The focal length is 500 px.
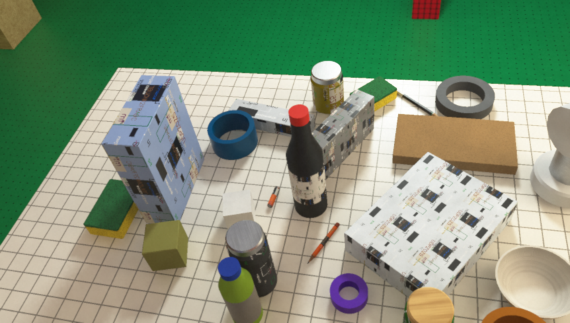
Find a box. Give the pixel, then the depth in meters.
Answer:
(429,227), 0.786 meters

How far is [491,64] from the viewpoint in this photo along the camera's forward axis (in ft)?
7.72

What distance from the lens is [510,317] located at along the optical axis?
27.21 inches

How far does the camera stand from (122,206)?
36.12 inches

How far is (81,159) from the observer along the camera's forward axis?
106.0 cm

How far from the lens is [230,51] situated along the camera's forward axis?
2.67 m

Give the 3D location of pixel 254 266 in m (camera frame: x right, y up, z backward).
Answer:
(-0.044, -0.151, -0.723)

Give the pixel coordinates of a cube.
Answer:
(238, 207)

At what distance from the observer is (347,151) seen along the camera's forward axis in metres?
0.96

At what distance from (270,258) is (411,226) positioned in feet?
0.75

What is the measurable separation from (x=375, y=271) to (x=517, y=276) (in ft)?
0.70

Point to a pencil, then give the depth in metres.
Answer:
(416, 103), 1.038 metres

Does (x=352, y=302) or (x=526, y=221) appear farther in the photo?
(x=526, y=221)

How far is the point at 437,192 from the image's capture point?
828 millimetres

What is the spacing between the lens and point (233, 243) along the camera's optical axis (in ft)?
2.32

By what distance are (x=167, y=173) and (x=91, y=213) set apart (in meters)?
0.18

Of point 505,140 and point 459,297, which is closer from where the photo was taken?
point 459,297

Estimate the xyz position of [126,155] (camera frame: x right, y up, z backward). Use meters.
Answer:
(-0.245, 0.009, -0.776)

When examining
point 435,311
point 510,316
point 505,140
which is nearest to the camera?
point 435,311

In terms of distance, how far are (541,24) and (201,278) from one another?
2.36 metres
